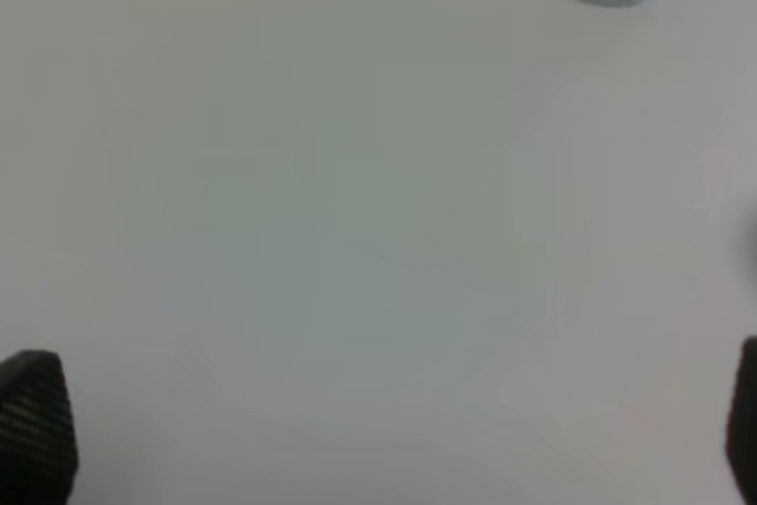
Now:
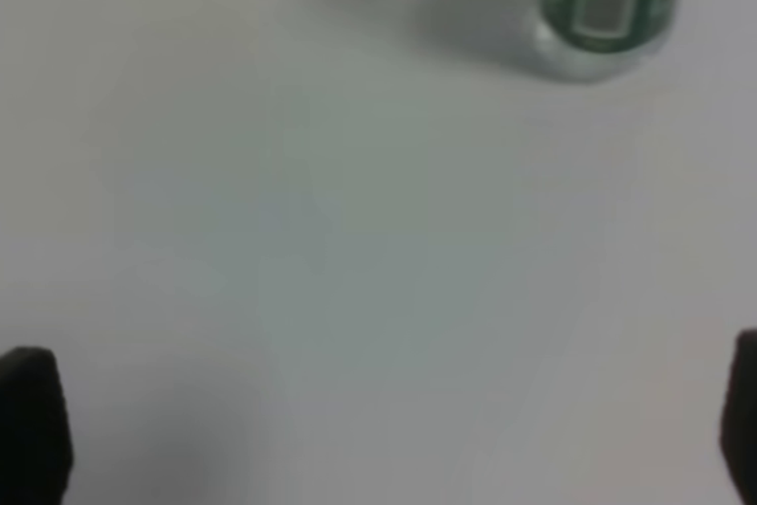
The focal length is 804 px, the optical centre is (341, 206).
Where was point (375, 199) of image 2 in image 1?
[439, 23]
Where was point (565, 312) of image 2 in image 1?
[547, 103]
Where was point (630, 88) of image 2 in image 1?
[627, 6]
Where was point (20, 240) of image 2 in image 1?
out of view
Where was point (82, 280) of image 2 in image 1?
[226, 18]
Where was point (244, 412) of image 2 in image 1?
[319, 105]
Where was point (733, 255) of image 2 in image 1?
[665, 99]
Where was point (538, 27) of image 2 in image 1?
out of view
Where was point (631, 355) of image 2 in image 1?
[582, 132]
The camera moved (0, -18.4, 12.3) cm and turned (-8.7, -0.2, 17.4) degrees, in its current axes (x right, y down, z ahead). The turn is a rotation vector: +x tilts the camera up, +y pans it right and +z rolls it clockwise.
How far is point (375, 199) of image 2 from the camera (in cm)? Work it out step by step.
Match in image 1: (439, 23)
Lens distortion: small
Without the rotation = (439, 23) rotated by (8.7, 0.2, -17.4) degrees = (366, -132)
Parallax in y = -132 − 199 = -331 px
Pixels from centre = -132 − 206 = -338 px
Depth = (focal length × move down − pixels from centre × move ahead) ÷ parallax = (804 × (-18.4) − (-338) × 12.3) ÷ (-331) = (-14793.6 − (-4157.4)) ÷ (-331) = -10636.2 ÷ (-331) = 32.1 cm
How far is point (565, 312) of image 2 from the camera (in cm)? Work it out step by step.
Match in image 1: (547, 103)
Lens distortion: small
Without the rotation = (547, 103) rotated by (8.7, 0.2, -17.4) degrees = (497, -83)
Parallax in y = -83 − 312 = -395 px
Pixels from centre = -83 − 206 = -289 px
Depth = (focal length × move down − pixels from centre × move ahead) ÷ parallax = (804 × (-18.4) − (-289) × 12.3) ÷ (-395) = (-14793.6 − (-3554.7)) ÷ (-395) = -11238.9 ÷ (-395) = 28.5 cm
